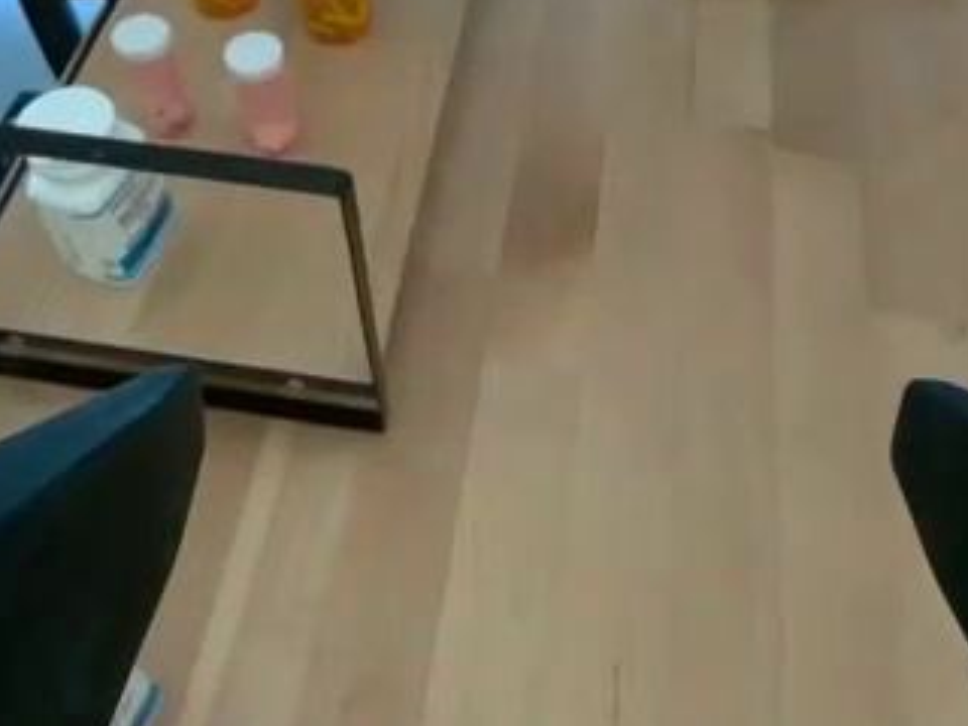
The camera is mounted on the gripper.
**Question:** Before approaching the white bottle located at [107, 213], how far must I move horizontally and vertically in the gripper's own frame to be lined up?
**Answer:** Left 160 millimetres; down 69 millimetres

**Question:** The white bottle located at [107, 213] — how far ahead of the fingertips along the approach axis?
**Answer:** 292 millimetres

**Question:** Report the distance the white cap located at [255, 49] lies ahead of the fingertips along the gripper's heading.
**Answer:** 355 millimetres

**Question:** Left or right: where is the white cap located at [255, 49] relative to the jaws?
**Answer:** Left

